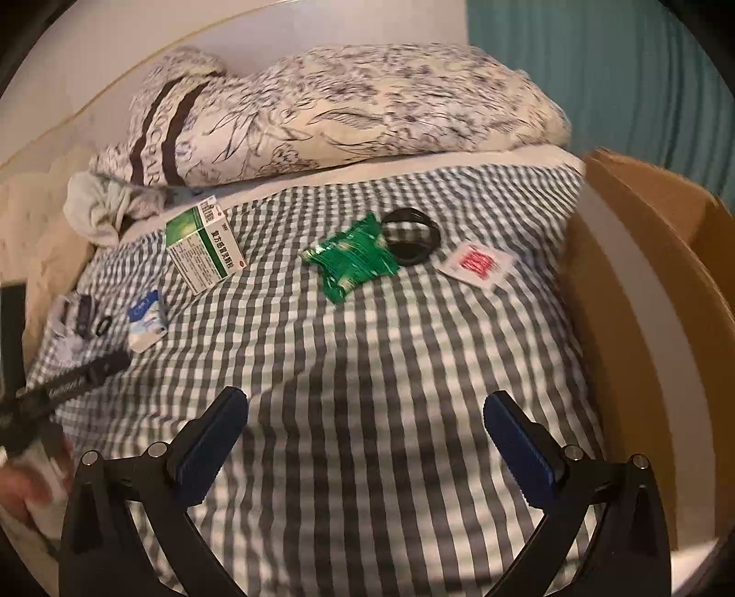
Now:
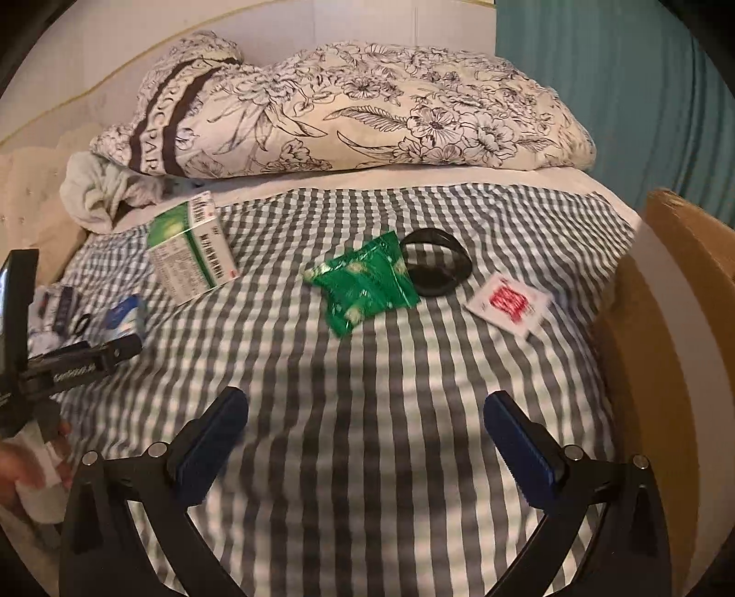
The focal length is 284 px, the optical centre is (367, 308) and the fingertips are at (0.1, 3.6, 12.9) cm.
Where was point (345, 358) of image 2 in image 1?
[340, 319]
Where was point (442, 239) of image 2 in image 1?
[416, 217]
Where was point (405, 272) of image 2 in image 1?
[386, 246]
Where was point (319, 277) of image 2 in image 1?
[315, 257]
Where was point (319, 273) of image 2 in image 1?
[314, 253]
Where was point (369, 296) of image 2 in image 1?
[357, 268]
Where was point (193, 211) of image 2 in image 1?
[203, 213]
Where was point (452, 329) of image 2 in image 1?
[429, 289]
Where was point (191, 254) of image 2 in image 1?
[205, 248]
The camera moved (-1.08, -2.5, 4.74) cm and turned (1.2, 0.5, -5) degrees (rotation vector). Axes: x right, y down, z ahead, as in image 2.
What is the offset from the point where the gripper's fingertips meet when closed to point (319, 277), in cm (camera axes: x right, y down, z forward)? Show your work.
Match in image 1: (315, 257)
Lens distortion: too large to triangulate
Estimated depth ~ 22.9 cm
Right of the camera = (x - centre x) * depth / focal length = (319 - 367) * 22.9 / 284 = -3.9 cm
Down from the camera = (y - centre y) * depth / focal length = (277 - 308) * 22.9 / 284 = -2.5 cm
Offset = (right, down, depth) - fingertips = (-3.9, -2.5, 22.9) - (0.1, 3.6, 12.9) = (-4.0, -6.1, 10.0) cm
Between the fingers? no
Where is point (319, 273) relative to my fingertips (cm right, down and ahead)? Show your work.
Match in image 1: (314, 253)
Lens distortion: too large to triangulate
Estimated depth ~ 23.0 cm
Right of the camera = (x - centre x) * depth / focal length = (319 - 367) * 23.0 / 284 = -3.9 cm
Down from the camera = (y - centre y) * depth / focal length = (273 - 308) * 23.0 / 284 = -2.8 cm
Offset = (right, down, depth) - fingertips = (-3.9, -2.8, 23.0) - (0.1, 3.6, 12.9) = (-4.0, -6.4, 10.1) cm
Between the fingers? no
